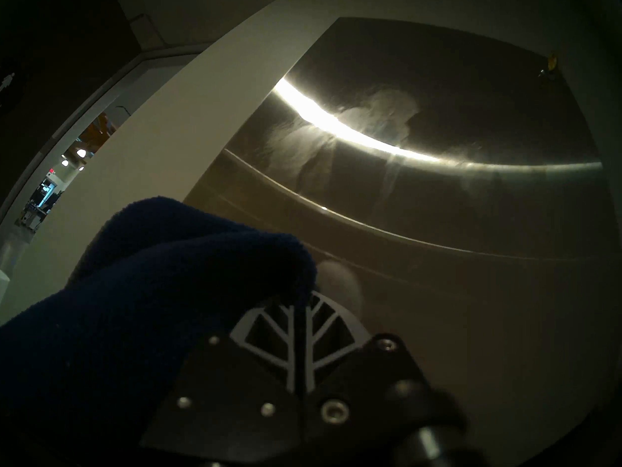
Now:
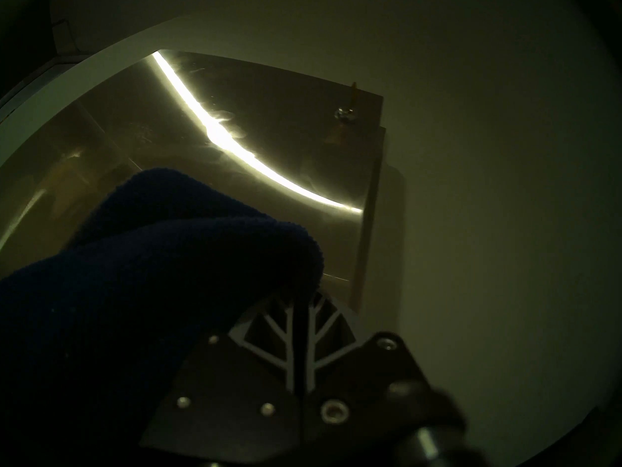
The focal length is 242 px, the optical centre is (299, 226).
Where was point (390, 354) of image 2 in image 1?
on the gripper
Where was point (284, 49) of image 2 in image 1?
[422, 13]
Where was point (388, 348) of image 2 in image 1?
on the gripper
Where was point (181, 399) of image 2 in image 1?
on the gripper
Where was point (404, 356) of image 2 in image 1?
on the gripper
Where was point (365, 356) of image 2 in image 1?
on the gripper
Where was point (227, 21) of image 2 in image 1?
out of view
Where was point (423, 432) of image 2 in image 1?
on the gripper
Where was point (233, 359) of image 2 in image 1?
on the gripper
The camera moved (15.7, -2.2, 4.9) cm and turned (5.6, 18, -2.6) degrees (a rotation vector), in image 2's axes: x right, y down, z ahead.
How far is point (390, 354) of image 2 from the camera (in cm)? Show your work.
Match in image 1: it moves with the camera, so can't triangulate
Depth ≈ 6.9 cm
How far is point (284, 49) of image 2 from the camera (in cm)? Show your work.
Match in image 1: (422, 13)
Lens distortion: too large to triangulate
Depth ≈ 45.6 cm
